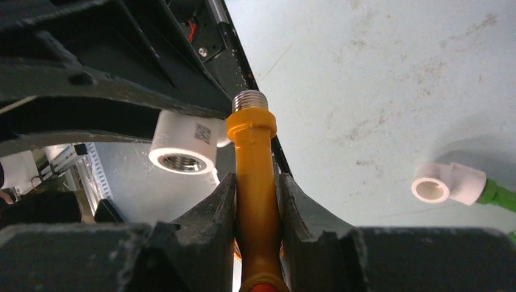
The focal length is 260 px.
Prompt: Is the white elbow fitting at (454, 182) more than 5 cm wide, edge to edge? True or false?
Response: False

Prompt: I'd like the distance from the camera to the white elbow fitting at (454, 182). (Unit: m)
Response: 0.258

